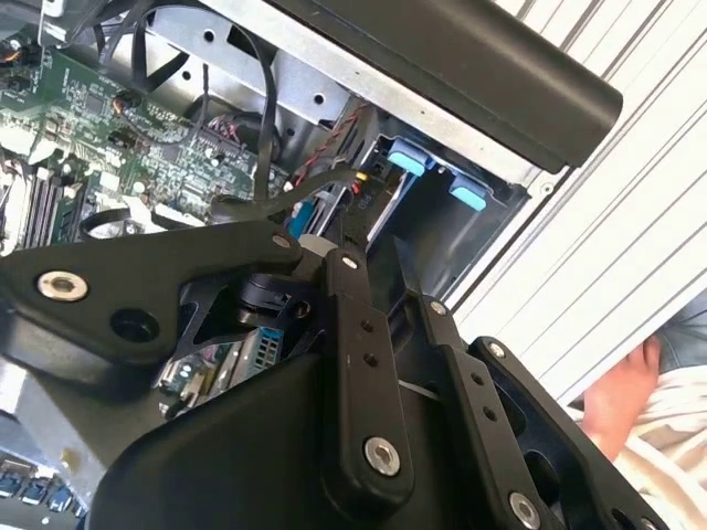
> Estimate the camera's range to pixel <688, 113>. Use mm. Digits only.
323
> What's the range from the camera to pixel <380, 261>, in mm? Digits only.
148
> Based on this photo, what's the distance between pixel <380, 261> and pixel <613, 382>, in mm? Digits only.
586
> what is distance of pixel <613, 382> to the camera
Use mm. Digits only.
591
